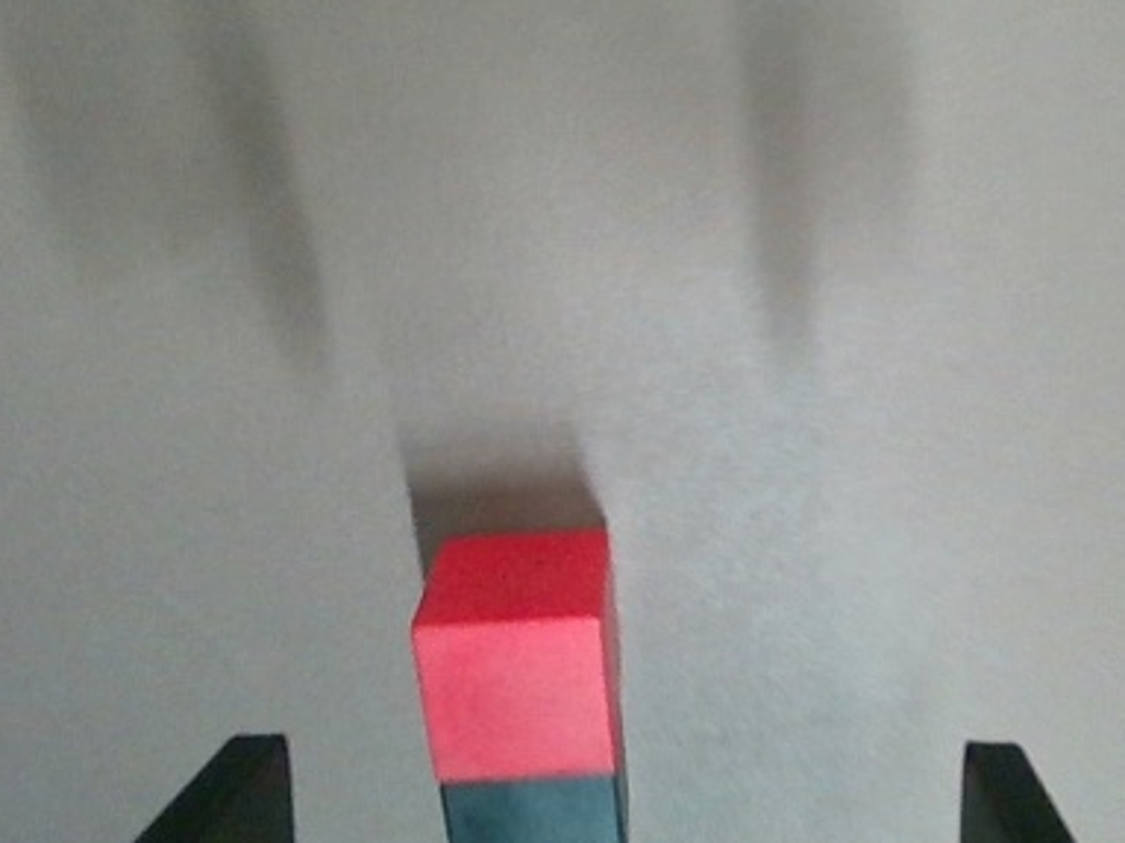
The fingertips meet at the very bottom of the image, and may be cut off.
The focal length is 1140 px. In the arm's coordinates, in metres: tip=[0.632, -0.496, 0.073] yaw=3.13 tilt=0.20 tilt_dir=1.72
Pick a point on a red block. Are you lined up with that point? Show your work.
Red block: pixel (512, 627)
Going straight down, the gripper lands at: (638, 619)
Offset right in the picture ≈ -0.018 m
Offset up in the picture ≈ 0.022 m
Picture right, in the arm's axes = (cos(yaw), sin(yaw)) = (cos(3.13), sin(3.13)) = (-1.000, 0.012)
Picture up, in the arm's axes = (-sin(yaw), cos(yaw)) = (-0.012, -1.000)
Move = offset right · picture right + offset up · picture up = -0.018 · (-1.000, 0.012) + 0.022 · (-0.012, -1.000) = (0.018, -0.022) m
Target = tip + move = (0.632, -0.496) + (0.018, -0.022) = (0.650, -0.518) m
Length of the move = √(0.018² + (-0.022)²) = 0.028 m
Lined up (within 0.02 m)? 0.028 ≥ 0.02, so no
